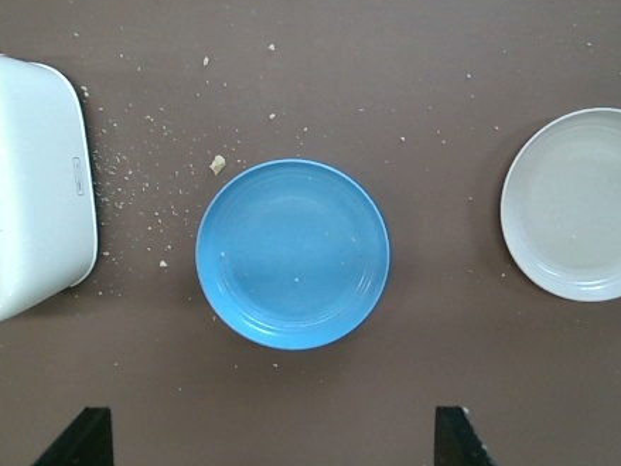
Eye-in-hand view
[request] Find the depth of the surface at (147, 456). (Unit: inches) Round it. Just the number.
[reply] 25
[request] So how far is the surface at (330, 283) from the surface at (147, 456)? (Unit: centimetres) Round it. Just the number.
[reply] 29
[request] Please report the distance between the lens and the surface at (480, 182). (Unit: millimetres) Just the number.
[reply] 573
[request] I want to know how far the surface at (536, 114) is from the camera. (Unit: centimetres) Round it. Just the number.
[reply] 56
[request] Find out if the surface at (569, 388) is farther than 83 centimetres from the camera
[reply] No
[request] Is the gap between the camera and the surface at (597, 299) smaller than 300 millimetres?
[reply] No
